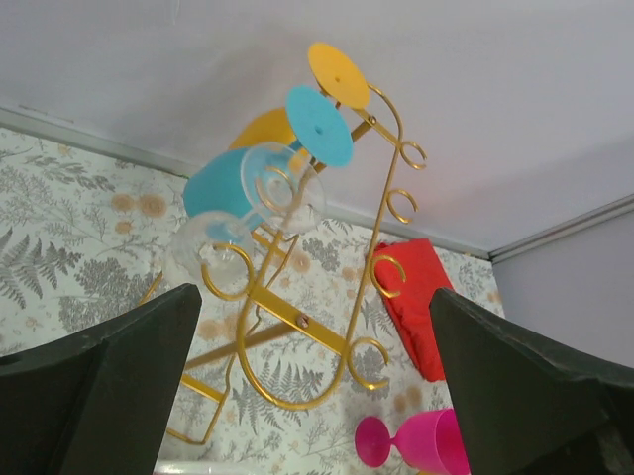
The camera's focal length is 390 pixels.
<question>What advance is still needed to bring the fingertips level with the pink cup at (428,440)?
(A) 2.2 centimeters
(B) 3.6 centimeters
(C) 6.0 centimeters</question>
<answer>B</answer>
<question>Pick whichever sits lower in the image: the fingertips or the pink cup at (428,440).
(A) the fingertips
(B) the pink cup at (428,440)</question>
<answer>B</answer>
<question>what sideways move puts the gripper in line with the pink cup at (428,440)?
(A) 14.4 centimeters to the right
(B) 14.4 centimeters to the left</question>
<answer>A</answer>
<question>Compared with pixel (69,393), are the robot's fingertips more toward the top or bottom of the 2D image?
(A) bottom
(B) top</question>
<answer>B</answer>
